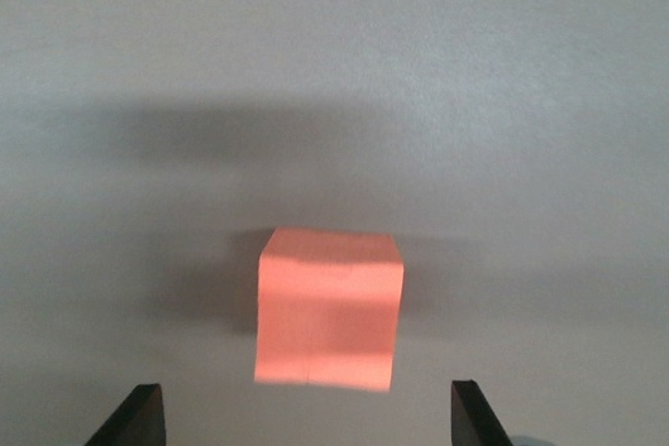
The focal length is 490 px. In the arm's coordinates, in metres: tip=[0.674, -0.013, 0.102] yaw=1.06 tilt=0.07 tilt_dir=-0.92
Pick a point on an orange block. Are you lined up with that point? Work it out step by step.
Orange block: pixel (330, 287)
Where the gripper would land: (319, 320)
Error right in the image ≈ 0.005 m
Error up in the image ≈ 0.015 m
Image right, in the arm's axes = (cos(yaw), sin(yaw)) = (cos(1.06), sin(1.06)) = (0.489, 0.872)
Image up, in the arm's axes = (-sin(yaw), cos(yaw)) = (-0.872, 0.489)
Move = error right · image right + error up · image up = 0.005 · (0.489, 0.872) + 0.015 · (-0.872, 0.489) = (-0.011, 0.012) m
New position = tip + move = (0.674, -0.013) + (-0.011, 0.012) = (0.663, -0.001) m
Distance to move = √((-0.011)² + 0.012²) = 0.016 m
Lined up (within 0.02 m)? 0.016 < 0.02, so yes
